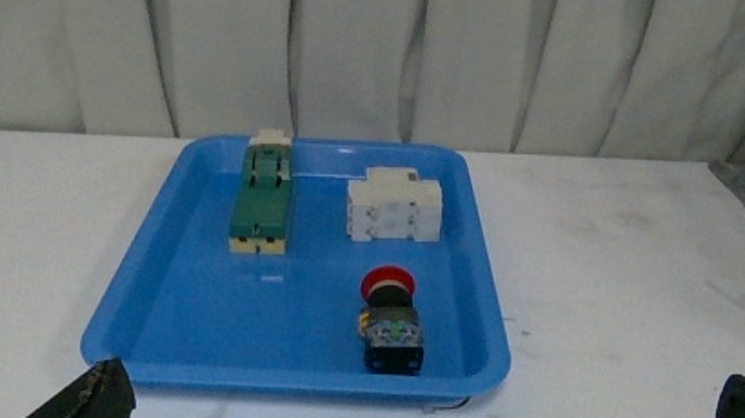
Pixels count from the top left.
Euclidean distance, fingertips → the button at (393, 317), in millimeters? Format: JSON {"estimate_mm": 364}
